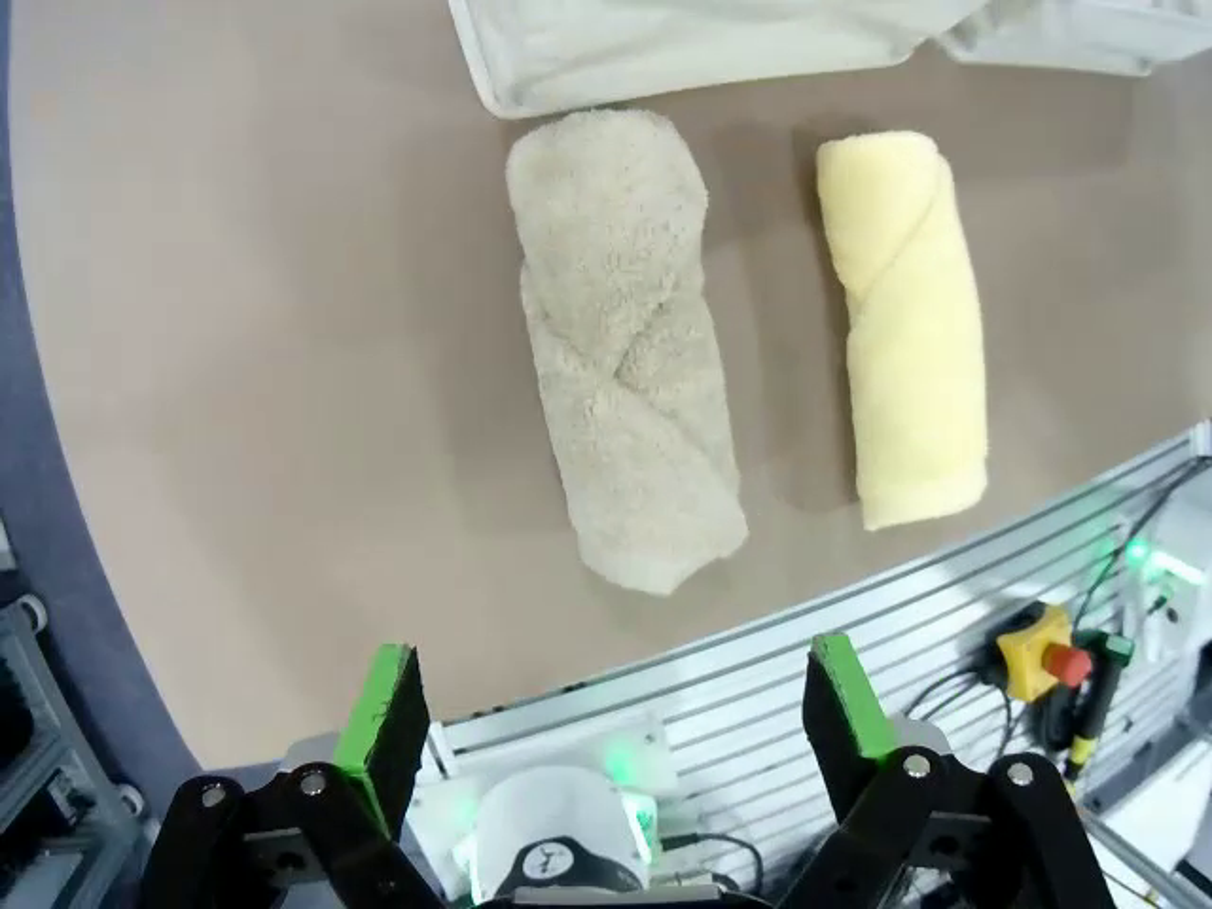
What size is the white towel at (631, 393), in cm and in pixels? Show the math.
True span ≈ 21.7 cm
Edges: (597, 112), (656, 594)
Span in pixels = √((656 − 597)² + (594 − 112)²) = 486 px
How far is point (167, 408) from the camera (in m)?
0.328
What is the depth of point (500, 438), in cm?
36.4
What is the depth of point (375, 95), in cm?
32.3
